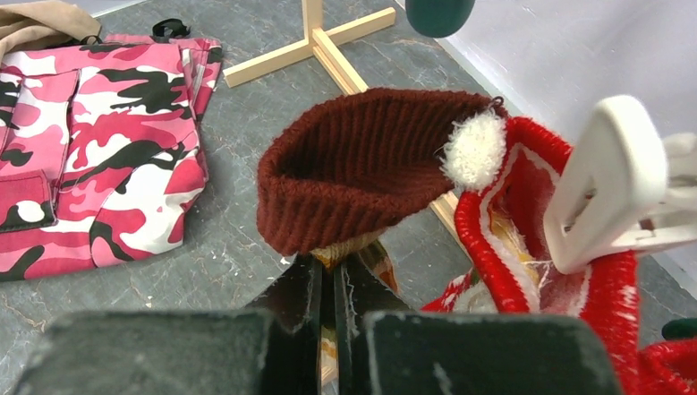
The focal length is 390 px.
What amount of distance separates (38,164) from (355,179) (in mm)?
463

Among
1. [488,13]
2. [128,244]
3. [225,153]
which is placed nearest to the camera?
[128,244]

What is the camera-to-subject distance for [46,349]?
3.1 centimetres

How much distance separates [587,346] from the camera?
0.03 metres

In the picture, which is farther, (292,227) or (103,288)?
(103,288)

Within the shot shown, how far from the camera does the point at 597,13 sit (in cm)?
40.1

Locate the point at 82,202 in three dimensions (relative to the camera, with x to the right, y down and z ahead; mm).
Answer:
(-281, 6, 396)

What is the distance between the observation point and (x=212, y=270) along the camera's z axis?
1.326ft

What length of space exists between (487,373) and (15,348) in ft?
1.60

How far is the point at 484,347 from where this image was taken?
0.03 m

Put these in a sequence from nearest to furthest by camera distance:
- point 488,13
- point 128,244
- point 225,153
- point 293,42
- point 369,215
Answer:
point 369,215 < point 128,244 < point 225,153 < point 488,13 < point 293,42

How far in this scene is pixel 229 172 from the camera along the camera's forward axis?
46.1 centimetres

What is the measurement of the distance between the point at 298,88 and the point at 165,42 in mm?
206

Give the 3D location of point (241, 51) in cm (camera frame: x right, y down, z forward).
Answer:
(-15.7, -21.3, 55.8)

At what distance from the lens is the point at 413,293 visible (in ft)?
1.32

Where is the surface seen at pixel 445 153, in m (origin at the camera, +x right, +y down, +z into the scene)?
(0.025, -0.011, 0.101)

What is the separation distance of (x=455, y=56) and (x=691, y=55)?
0.27 metres

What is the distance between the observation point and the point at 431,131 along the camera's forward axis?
0.330ft

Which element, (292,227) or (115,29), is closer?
(292,227)

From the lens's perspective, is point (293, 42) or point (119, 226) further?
point (293, 42)

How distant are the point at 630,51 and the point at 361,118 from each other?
421 mm

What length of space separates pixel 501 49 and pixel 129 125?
48.0 centimetres

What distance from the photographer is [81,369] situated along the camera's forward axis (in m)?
0.03
